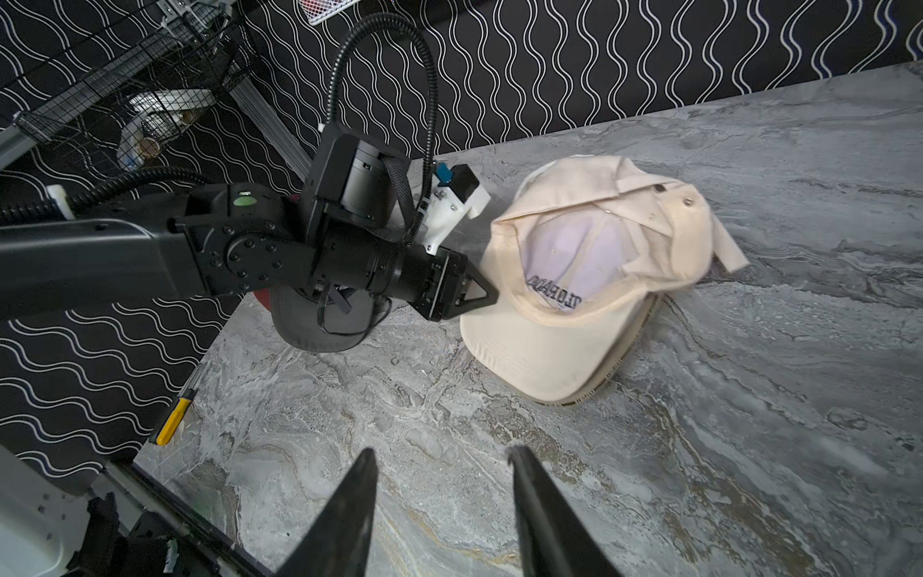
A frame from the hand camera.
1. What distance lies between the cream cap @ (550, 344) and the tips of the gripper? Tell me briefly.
Around 22.7 cm to the cream cap @ (550, 344).
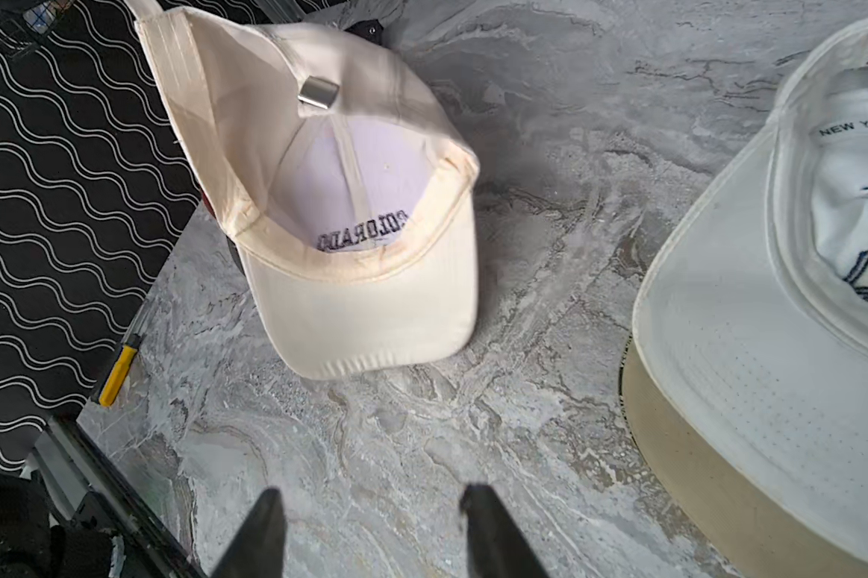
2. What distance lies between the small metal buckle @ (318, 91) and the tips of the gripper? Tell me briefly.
Around 29.0 cm to the small metal buckle @ (318, 91).
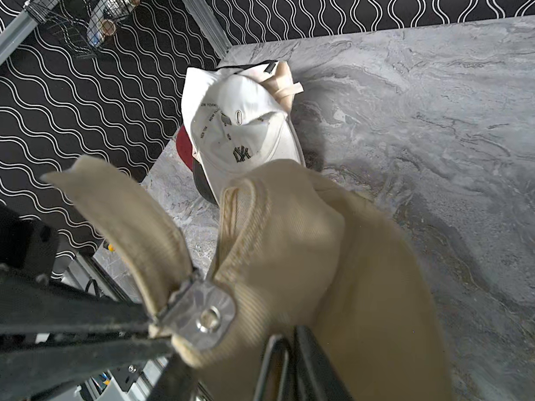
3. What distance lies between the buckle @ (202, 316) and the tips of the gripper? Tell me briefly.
Around 1.8 cm to the buckle @ (202, 316).
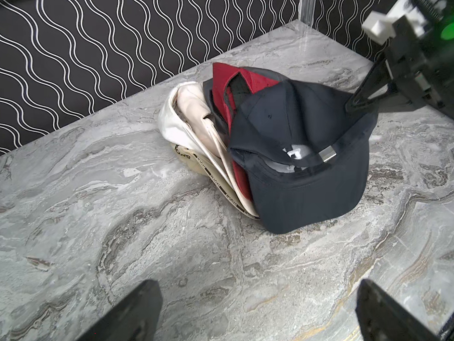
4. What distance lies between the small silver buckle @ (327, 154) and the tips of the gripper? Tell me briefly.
Around 22.3 cm to the small silver buckle @ (327, 154).
